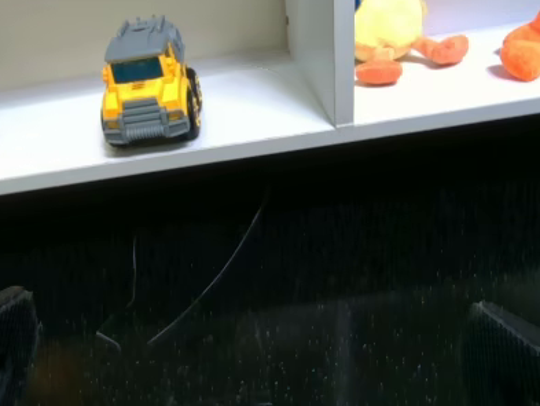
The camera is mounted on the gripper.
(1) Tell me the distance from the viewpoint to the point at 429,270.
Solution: 31.8 centimetres
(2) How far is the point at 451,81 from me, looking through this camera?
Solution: 33.6 centimetres
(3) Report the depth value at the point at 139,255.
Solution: 35.2 centimetres
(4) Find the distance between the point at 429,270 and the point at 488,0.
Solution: 26.8 centimetres
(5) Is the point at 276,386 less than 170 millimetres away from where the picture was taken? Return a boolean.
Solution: false
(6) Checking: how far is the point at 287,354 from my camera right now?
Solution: 27.0 centimetres
